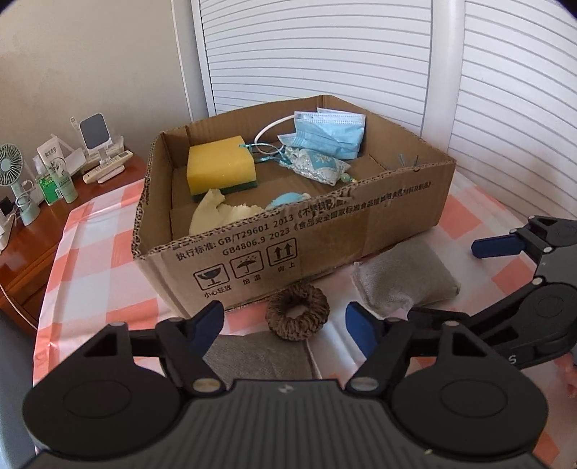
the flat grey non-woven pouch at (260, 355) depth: 14.6 cm
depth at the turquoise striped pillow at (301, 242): not in view
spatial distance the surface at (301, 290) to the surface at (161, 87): 86.3 cm
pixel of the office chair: not found
